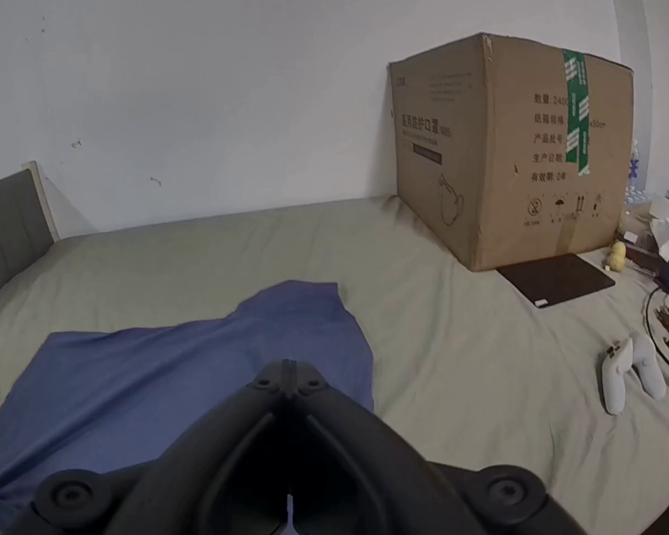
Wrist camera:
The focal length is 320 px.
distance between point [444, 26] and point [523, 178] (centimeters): 77
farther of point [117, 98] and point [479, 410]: point [117, 98]
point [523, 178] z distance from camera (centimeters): 57
